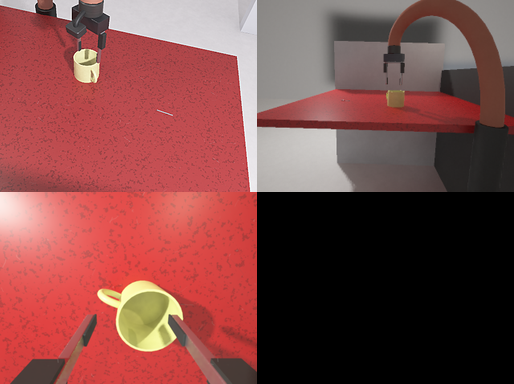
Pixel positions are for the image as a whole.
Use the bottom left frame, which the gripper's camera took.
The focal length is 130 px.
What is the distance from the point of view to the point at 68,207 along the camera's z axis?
21.7 centimetres

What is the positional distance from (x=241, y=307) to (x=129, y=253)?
24.7 cm

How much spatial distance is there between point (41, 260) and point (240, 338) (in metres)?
0.42

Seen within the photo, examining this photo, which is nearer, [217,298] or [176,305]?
[176,305]

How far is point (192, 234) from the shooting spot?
23.0cm

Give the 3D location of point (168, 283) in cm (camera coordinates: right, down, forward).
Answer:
(7.6, -0.8, 24.6)

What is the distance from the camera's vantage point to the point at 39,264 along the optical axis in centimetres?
23.4

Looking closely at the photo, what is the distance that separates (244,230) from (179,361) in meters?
0.28

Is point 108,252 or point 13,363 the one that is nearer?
point 108,252

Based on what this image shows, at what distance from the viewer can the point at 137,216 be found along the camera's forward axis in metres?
0.22

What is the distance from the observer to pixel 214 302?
25.5 centimetres

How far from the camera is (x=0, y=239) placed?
22.4cm

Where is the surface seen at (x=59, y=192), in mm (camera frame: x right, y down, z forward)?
(-113, -157, 213)

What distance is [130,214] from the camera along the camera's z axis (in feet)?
0.73

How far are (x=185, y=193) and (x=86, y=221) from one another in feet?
0.57

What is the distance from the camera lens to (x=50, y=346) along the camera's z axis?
26.5cm

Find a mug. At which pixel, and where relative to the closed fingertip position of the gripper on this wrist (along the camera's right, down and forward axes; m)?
[143,315], offset (0.025, 0.020, 0.114)

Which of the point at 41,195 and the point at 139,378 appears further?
the point at 139,378
